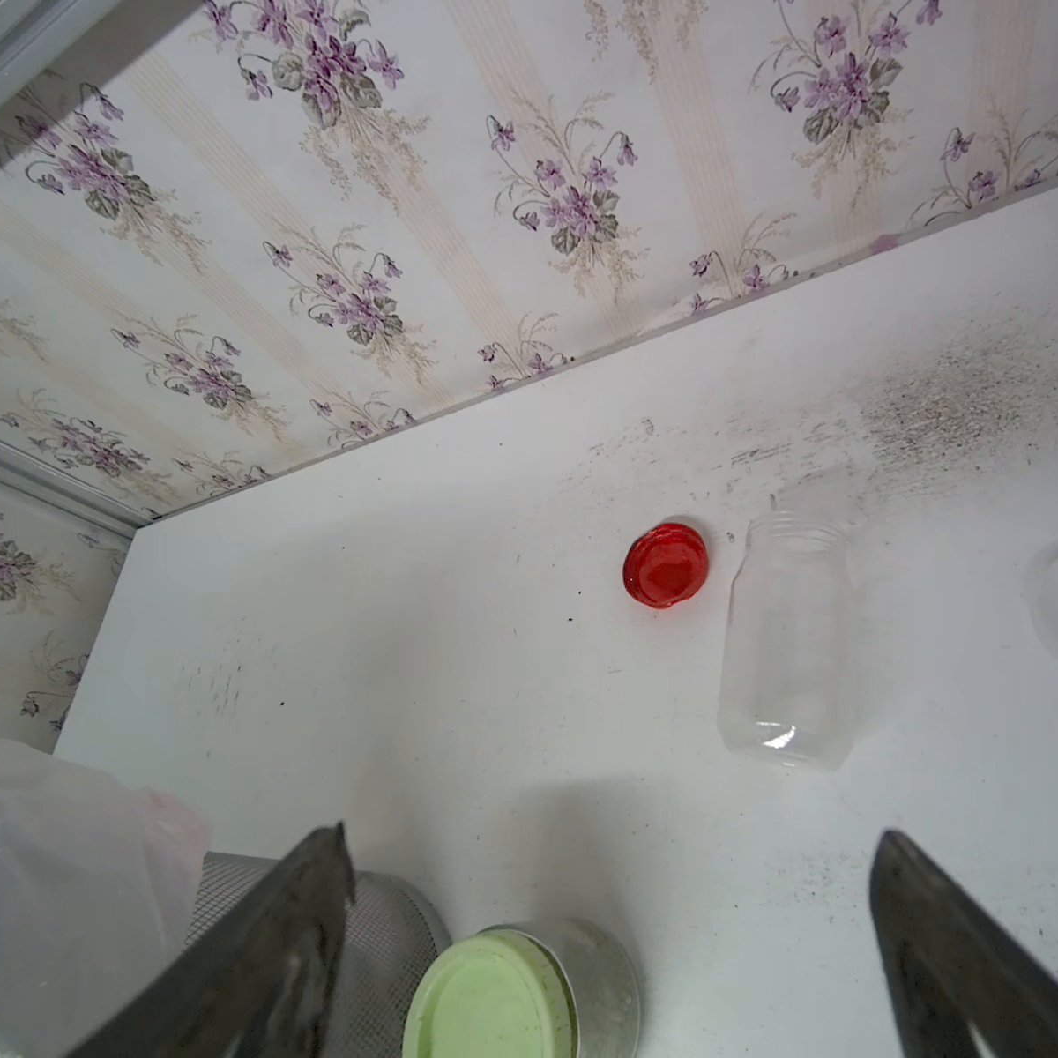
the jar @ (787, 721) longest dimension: 15.3 cm
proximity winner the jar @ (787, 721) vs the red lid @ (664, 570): the jar
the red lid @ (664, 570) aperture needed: 6.5 cm
